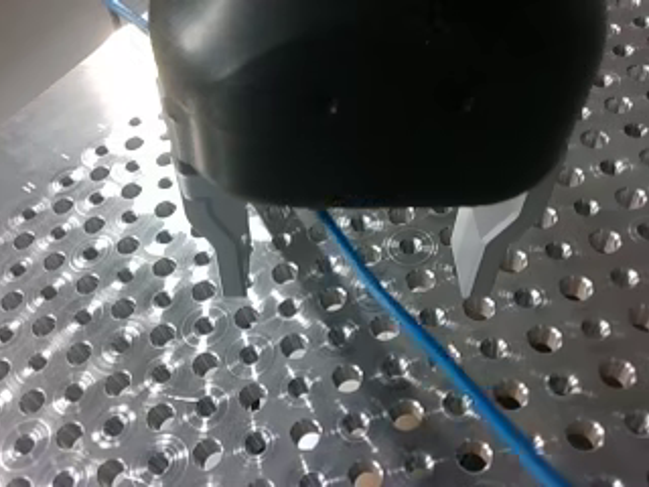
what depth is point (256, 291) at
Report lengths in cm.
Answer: Roughly 20.3 cm
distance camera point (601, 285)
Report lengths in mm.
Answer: Roughly 183 mm
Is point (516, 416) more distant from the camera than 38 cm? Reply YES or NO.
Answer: NO
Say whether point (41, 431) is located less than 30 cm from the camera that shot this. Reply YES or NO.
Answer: YES
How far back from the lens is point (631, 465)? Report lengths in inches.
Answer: Roughly 6.0 in
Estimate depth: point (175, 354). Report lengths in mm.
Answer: Roughly 193 mm
